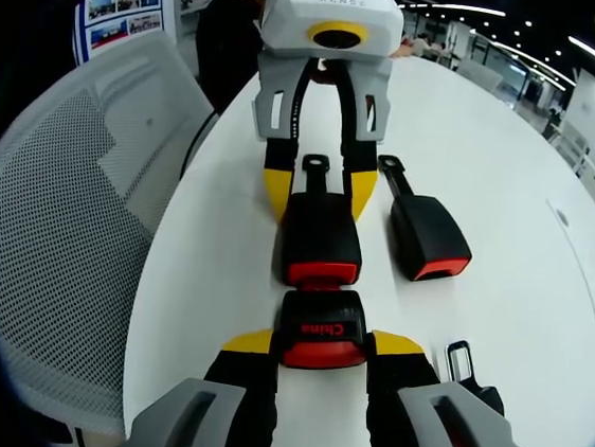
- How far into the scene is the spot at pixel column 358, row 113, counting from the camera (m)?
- Approximately 0.147 meters.
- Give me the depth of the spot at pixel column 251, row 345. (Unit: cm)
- Looks like 8.7 centimeters.
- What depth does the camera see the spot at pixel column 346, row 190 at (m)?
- Around 0.177 meters.
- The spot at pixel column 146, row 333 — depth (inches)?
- About 5.1 inches from the camera.
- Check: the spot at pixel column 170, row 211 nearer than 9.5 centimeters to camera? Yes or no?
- no
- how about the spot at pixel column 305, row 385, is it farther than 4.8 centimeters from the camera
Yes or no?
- yes
